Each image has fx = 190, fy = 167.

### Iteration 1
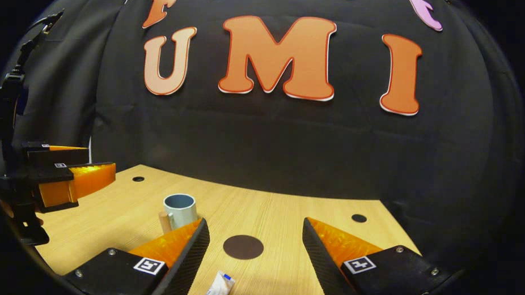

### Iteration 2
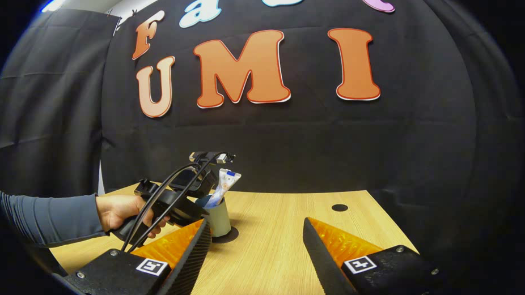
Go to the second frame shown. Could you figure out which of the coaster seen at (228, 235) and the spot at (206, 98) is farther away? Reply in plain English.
I think the spot at (206, 98).
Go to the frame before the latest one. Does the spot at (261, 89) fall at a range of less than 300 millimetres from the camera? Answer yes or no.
no
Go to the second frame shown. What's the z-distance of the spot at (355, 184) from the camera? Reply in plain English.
About 581 millimetres.
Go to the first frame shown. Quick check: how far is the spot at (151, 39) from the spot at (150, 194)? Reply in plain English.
Close to 731 millimetres.
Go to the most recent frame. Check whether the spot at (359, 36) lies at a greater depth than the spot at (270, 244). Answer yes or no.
yes
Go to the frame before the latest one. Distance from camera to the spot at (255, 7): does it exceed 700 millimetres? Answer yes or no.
no
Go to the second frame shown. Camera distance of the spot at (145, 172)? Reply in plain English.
That's 833 millimetres.
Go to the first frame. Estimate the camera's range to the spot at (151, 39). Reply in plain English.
Looks like 544 millimetres.
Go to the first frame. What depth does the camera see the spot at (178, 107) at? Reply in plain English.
It's 616 millimetres away.
